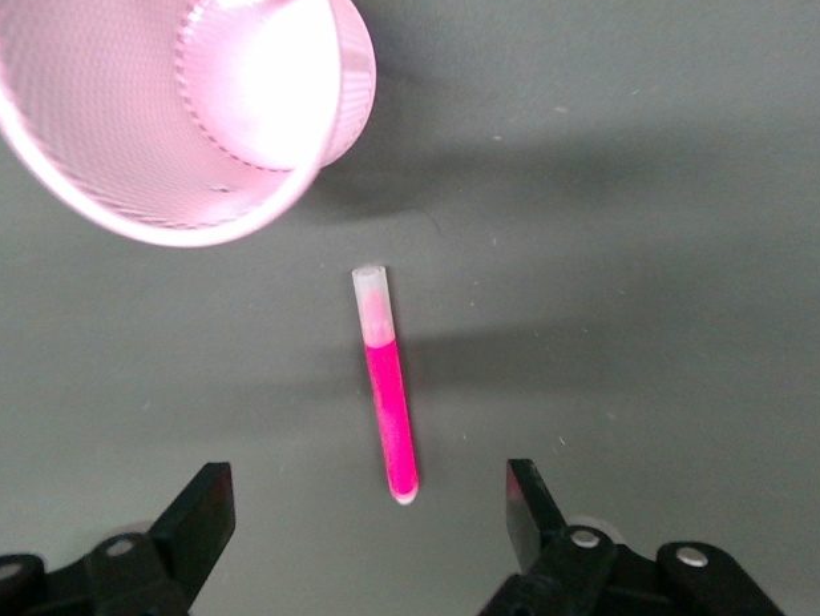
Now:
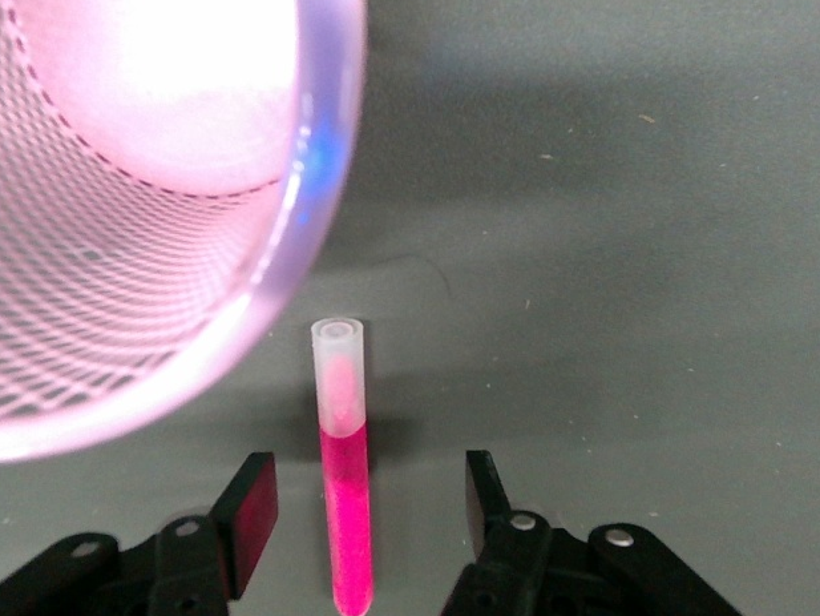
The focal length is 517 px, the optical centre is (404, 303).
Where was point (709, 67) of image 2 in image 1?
[599, 74]
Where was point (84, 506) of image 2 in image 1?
[196, 395]
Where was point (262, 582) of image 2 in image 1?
[315, 464]
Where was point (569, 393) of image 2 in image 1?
[531, 309]
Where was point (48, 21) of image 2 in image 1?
[199, 71]
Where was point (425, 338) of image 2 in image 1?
[425, 267]
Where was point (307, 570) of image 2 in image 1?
[348, 455]
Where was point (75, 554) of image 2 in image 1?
on the gripper
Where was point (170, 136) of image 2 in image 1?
[262, 134]
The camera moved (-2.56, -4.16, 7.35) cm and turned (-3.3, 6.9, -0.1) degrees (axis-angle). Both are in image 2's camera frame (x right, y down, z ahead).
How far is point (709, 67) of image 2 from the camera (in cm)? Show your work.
In image 1: (599, 74)
Lens distortion: small
With the camera's turn undone = (599, 74) rotated by (3.3, -6.9, 0.1) degrees = (535, 47)
Parallax in x = 535 - 709 = -174 px
Pixels from centre = 535 - 404 = 131 px
Depth = (focal length · move right - pixels from centre · move ahead) / parallax = (517 · (-2.56) - 131 · 7.35) / (-174) = (-1323.52 - 962.85) / (-174) = -2286.37 / (-174) = 13.1 cm
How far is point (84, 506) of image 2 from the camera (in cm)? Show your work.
In image 1: (196, 395)
Lens distortion: small
With the camera's turn undone = (196, 395) rotated by (3.3, -6.9, 0.1) degrees = (122, 369)
Parallax in y = 369 - 506 = -137 px
Pixels from centre = 369 - 303 = 66 px
Depth = (focal length · move down - pixels from centre · move ahead) / parallax = (517 · (-4.16) - 66 · 7.35) / (-137) = (-2150.72 - 485.1) / (-137) = -2635.82 / (-137) = 19.2 cm
